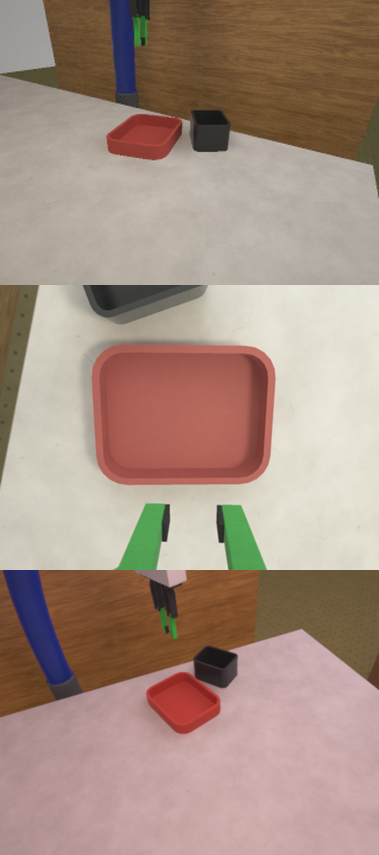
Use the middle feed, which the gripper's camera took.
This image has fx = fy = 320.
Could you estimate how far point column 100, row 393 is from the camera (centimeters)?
32.5 centimeters
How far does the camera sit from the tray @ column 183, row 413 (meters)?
0.364 meters
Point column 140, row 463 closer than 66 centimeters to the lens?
yes
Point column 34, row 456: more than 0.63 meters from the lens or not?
no
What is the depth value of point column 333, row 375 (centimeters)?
36.4 centimeters
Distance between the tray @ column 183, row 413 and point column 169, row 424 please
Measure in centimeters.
2.0 centimeters
